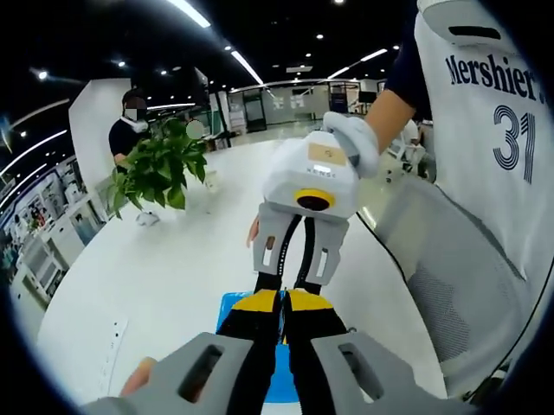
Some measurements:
For this image, is the camera closer to the point at column 342, row 92 or not, when compared with the point at column 377, row 309?
[A] No
[B] Yes
A
What's the camera depth reading for the point at column 367, row 88?
[A] 1014.7 centimetres
[B] 479.8 centimetres
[C] 2146.1 centimetres
[D] 4538.7 centimetres
B
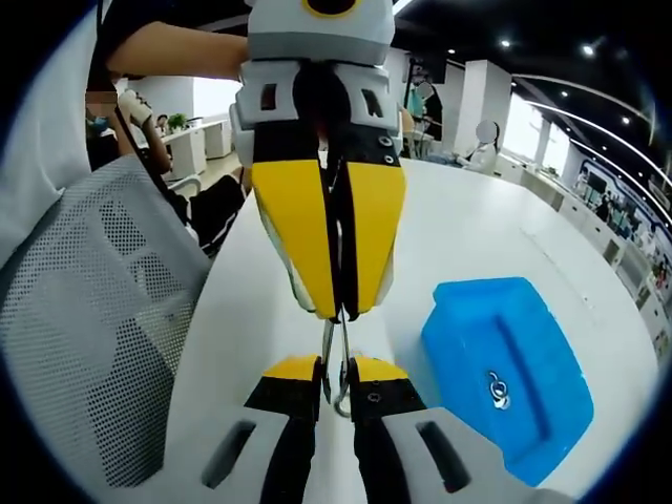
For this image, is the camera closer to the point at column 453, row 378 or not, when compared with the point at column 393, row 214?
[A] No
[B] Yes
A
What's the camera depth reading for the point at column 462, row 187?
[A] 53.4 centimetres
[B] 37.8 centimetres
A
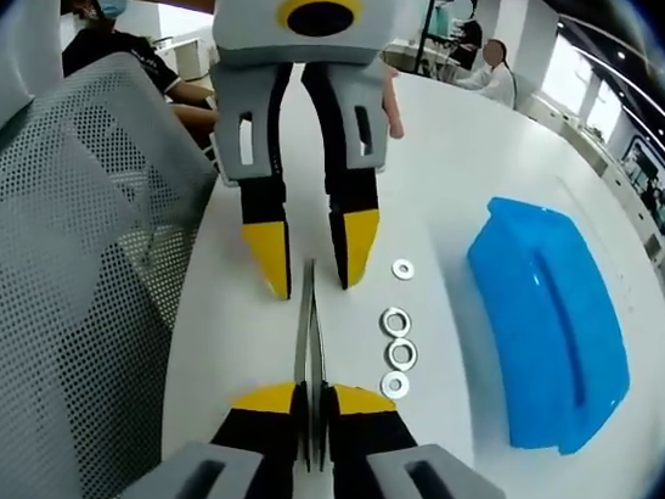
For this image, is the camera closer to the washers located at column 394, row 324 or not, when compared with the point at column 159, row 224?
[A] No
[B] Yes
B
What's the camera depth reading for the tweezers located at column 306, row 326?
[A] 23.7 centimetres
[B] 13.9 centimetres
B
